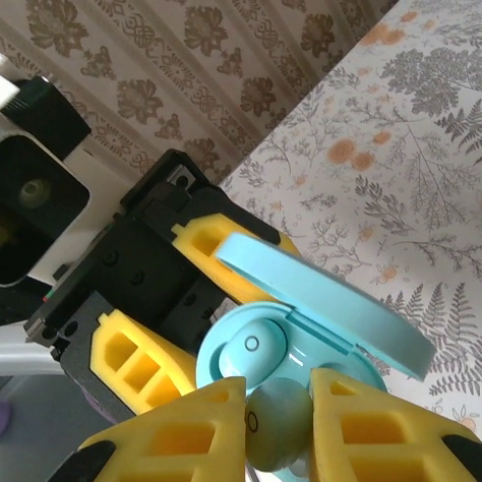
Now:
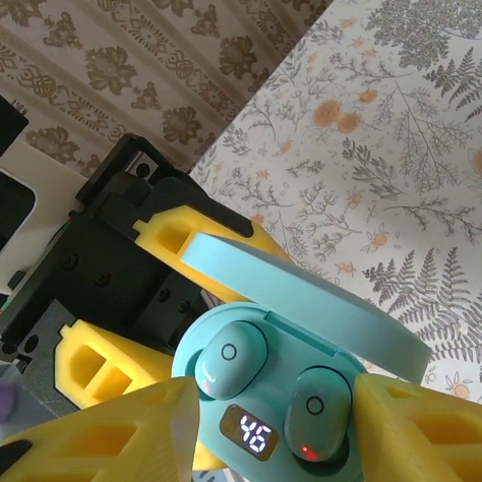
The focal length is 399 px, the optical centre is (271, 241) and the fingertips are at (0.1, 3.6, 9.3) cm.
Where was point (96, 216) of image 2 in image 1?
[138, 218]
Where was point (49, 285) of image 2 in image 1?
[90, 278]
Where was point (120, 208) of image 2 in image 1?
[161, 213]
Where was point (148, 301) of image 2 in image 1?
[175, 304]
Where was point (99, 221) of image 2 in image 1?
[140, 223]
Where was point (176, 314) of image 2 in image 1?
[199, 319]
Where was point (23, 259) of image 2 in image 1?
[67, 256]
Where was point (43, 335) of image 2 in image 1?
[82, 321]
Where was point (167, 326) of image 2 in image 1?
[190, 329]
